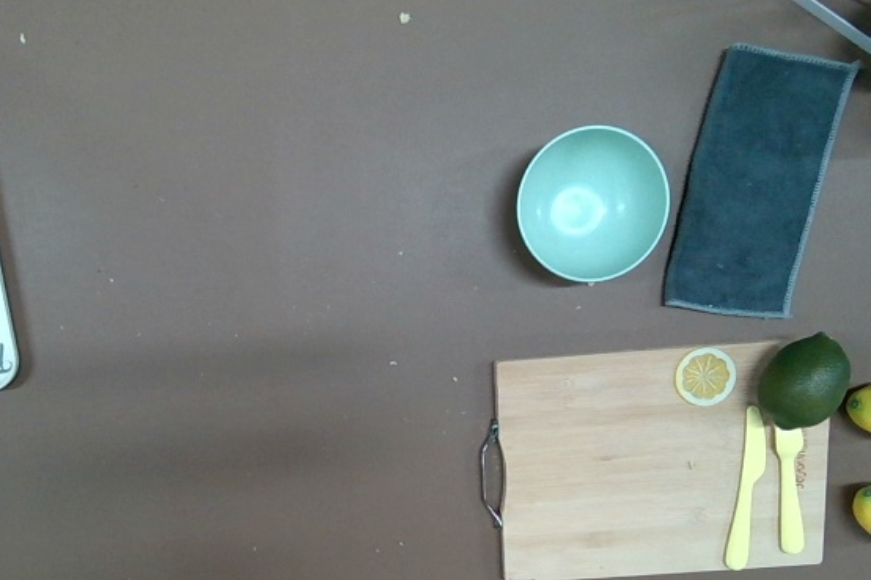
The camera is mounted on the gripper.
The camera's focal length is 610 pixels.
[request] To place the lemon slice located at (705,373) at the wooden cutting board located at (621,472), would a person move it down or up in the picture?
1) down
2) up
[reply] 1) down
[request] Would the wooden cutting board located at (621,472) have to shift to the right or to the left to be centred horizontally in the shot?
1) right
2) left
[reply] 2) left
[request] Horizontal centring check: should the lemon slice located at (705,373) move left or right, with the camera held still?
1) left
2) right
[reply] 1) left
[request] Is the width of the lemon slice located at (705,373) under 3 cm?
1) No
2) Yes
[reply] 1) No
